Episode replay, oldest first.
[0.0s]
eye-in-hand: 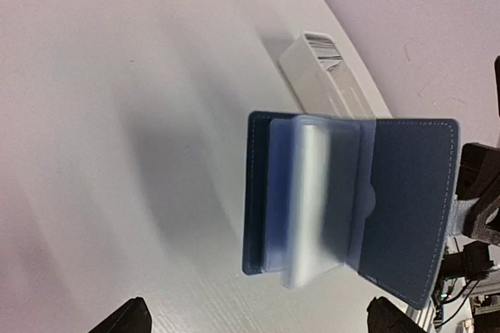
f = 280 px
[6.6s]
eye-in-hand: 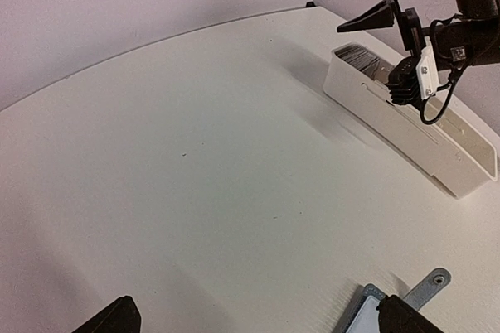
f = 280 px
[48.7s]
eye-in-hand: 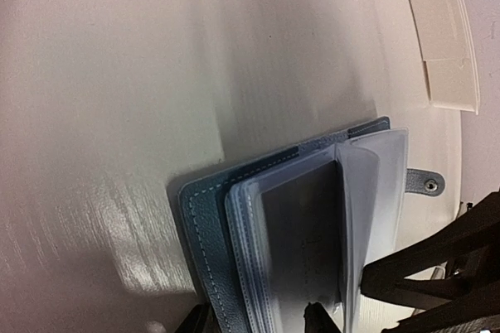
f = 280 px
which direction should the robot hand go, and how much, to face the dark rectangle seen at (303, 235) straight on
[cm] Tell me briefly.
Move the gripper 2.1 centimetres right and 1.0 centimetres up.
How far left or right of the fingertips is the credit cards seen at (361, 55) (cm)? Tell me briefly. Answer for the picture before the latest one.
Something like 14.7 centimetres right.
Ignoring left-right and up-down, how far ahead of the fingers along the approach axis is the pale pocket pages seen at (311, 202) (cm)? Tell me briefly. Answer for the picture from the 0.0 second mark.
About 5.5 centimetres.
